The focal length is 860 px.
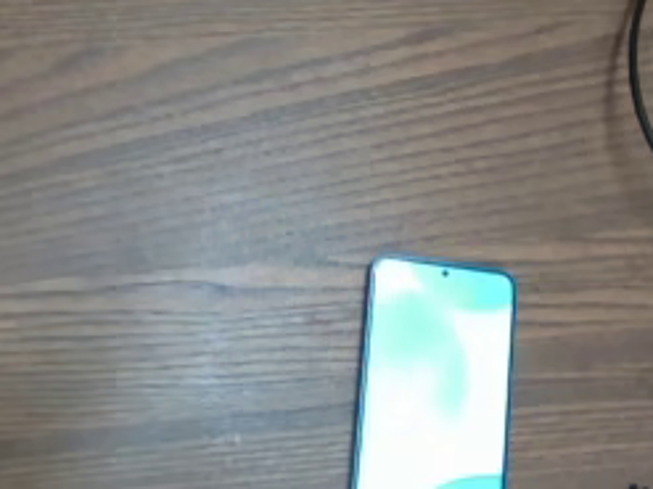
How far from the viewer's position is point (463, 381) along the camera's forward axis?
17.28 inches

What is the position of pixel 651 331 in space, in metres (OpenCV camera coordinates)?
(0.168, 0.046, 0.477)

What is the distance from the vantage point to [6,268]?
399 millimetres

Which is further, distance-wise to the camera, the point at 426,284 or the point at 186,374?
the point at 426,284

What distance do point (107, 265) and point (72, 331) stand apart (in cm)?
3.6

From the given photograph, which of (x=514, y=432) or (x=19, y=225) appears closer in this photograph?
(x=19, y=225)

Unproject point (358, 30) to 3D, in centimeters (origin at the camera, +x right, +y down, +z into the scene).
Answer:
(1.5, -11.5, 46.8)

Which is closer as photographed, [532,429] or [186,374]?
[186,374]

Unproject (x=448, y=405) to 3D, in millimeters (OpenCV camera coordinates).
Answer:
(58, 79, 435)

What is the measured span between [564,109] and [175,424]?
26.8 centimetres

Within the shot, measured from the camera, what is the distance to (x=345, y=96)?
45.9cm

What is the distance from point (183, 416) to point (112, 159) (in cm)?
13.2

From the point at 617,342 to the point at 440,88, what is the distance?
0.162m

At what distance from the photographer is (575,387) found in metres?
0.461

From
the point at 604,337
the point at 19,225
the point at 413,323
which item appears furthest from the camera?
the point at 604,337

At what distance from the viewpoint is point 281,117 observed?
1.469ft

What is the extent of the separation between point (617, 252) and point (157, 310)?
246 millimetres

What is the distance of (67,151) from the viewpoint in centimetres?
41.7

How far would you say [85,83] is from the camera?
1.396ft

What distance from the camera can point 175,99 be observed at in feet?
1.429

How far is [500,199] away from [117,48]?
215mm

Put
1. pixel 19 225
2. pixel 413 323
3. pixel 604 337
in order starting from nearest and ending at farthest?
pixel 19 225, pixel 413 323, pixel 604 337

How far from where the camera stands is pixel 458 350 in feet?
1.448
